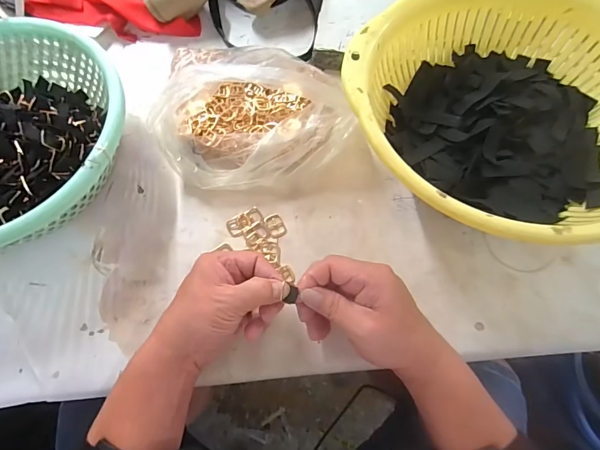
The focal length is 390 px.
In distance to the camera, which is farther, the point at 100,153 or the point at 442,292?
the point at 442,292

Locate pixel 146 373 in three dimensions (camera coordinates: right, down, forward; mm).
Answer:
(-120, 115, 295)

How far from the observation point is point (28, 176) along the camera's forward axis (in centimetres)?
36.5

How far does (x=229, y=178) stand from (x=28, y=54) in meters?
0.287

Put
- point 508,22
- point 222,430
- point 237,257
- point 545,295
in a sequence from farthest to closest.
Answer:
point 222,430
point 508,22
point 545,295
point 237,257

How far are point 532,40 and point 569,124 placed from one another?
0.102 meters

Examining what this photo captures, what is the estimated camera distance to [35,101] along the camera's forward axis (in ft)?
1.324

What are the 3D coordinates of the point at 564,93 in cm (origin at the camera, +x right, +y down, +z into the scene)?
(27.5, -13.8, 43.0)

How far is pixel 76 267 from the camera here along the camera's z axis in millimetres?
399

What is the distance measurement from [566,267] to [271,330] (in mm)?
299

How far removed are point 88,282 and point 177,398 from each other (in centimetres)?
16.7

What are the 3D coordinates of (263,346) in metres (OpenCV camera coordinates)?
(-0.036, 0.115, 0.370)

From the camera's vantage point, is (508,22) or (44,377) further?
(508,22)

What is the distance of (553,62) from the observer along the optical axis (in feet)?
1.452

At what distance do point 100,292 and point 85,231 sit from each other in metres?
0.075

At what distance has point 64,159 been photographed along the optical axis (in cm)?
38.0

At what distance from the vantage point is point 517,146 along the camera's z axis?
1.363 feet

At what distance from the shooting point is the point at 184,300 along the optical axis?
310mm

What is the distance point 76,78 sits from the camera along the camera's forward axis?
455 mm

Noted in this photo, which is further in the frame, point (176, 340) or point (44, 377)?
point (44, 377)

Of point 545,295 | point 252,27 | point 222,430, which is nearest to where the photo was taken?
point 545,295

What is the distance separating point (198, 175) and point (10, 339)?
0.245m

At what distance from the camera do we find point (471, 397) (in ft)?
1.042
